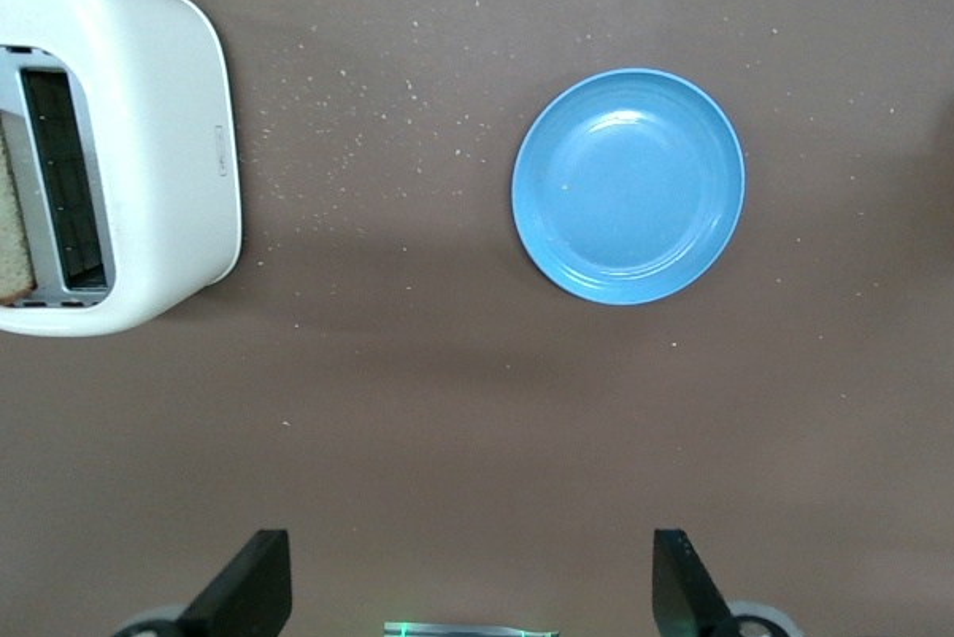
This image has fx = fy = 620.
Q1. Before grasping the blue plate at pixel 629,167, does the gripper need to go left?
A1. No.

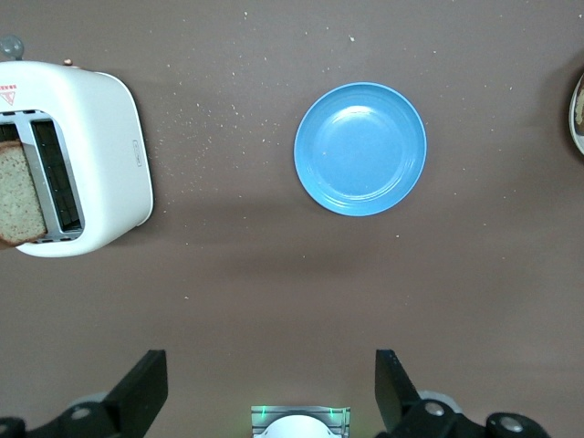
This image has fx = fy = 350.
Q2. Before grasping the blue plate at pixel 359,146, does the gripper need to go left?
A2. No.

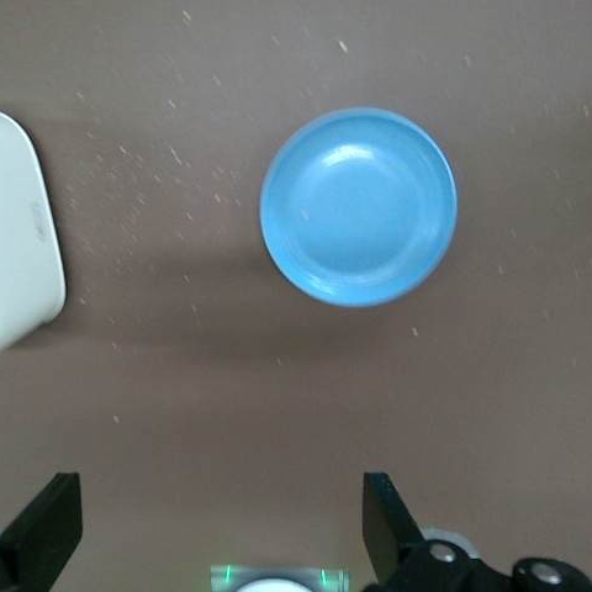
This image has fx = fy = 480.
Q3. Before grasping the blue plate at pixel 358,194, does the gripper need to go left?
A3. No.

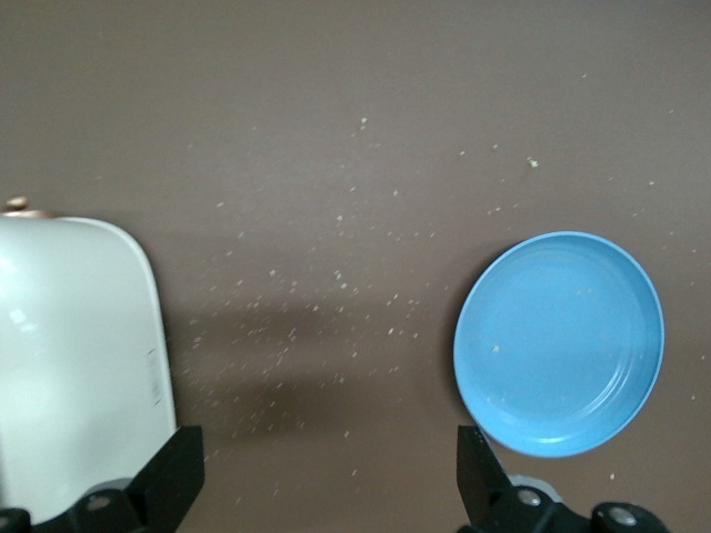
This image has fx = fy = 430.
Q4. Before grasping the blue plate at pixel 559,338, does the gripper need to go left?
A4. No.

